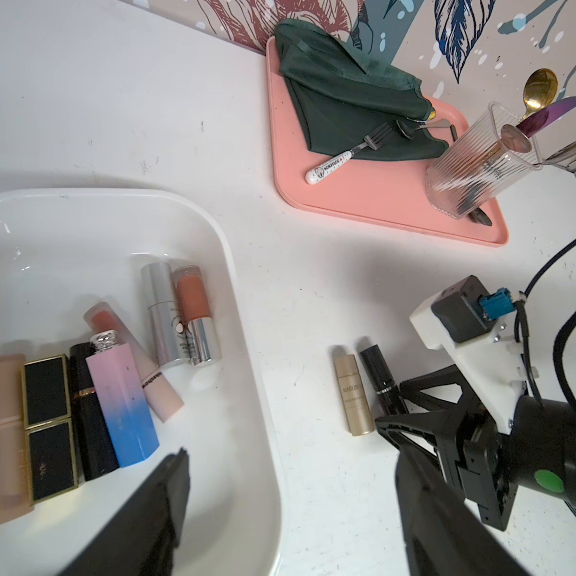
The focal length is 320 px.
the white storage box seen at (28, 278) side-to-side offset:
0.19 m to the left
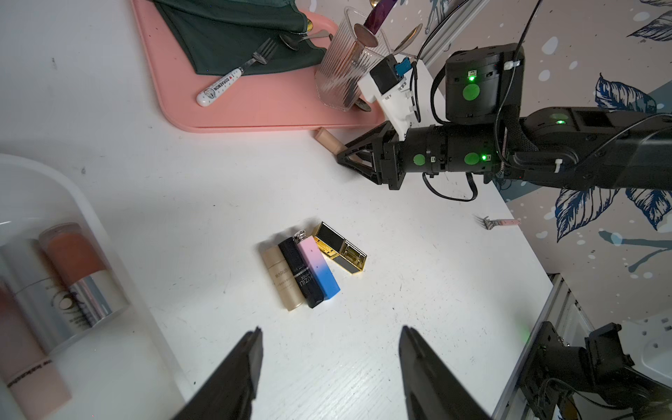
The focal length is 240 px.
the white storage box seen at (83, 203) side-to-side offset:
0.16 m to the left
